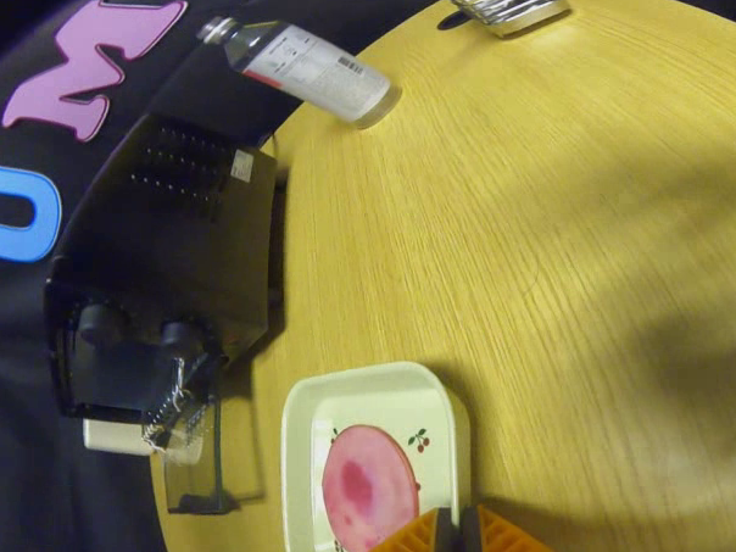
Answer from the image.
(1) Where along the depth axis is the plastic bottle at (310, 70), counting from the camera?
Solution: 11 in
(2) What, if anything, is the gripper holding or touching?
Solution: The gripper's orange fingers are at the pink oval item in the pale dish, though it is unclear whether they are gripping it.
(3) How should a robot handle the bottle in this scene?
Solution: It should grasp the bottle gently around its body and keep it upright.
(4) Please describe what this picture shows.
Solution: The picture shows a tilted view of a light wooden table holding a black toaster oven with its door open, a labelled bottle, and a pale dish containing a pink oval item, with orange gripper fingers at the lower edge and large colourful letters on a dark cloth behind.
(5) Camera distance of the black toaster oven at (169, 267)?
Solution: 11 in
